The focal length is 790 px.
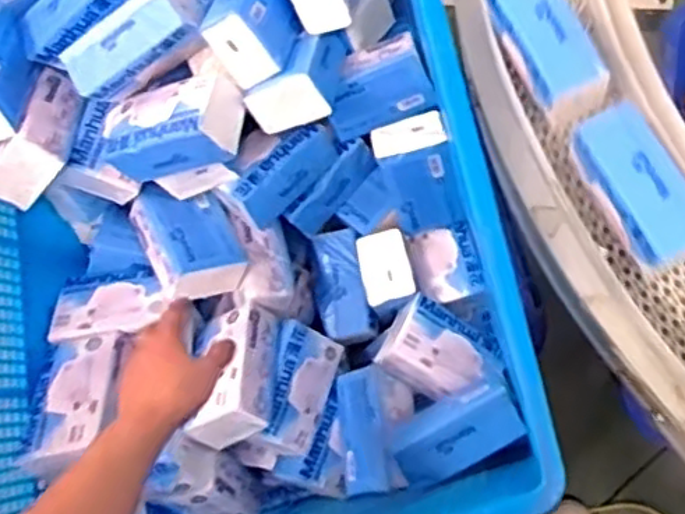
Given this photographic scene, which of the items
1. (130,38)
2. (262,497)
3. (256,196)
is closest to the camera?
(130,38)

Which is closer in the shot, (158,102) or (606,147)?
(606,147)

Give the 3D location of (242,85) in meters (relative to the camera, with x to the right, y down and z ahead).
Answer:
(-0.110, -0.193, 0.888)

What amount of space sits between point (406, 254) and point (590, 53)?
38.8cm

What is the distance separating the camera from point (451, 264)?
0.986 meters

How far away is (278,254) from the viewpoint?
1.017 m

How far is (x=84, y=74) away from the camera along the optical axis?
879mm

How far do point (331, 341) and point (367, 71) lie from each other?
1.104ft

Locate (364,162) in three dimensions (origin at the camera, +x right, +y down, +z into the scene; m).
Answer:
(0.032, -0.126, 1.039)

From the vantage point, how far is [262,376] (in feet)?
3.112

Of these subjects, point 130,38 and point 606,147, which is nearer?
point 606,147

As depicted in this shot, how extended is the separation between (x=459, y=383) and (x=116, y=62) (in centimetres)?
52.5

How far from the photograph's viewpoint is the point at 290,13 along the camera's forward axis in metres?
0.916

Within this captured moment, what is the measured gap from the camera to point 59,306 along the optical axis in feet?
3.232

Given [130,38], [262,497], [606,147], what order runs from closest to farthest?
[606,147], [130,38], [262,497]

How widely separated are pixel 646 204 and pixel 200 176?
524mm

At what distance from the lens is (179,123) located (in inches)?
33.55

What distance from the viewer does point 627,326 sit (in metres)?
0.692

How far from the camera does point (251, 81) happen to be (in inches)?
34.91

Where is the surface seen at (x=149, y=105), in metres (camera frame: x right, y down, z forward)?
(-0.211, -0.172, 0.907)

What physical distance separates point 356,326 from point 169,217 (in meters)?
0.267

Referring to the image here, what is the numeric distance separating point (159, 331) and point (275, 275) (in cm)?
25.1

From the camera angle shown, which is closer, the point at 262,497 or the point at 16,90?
the point at 16,90
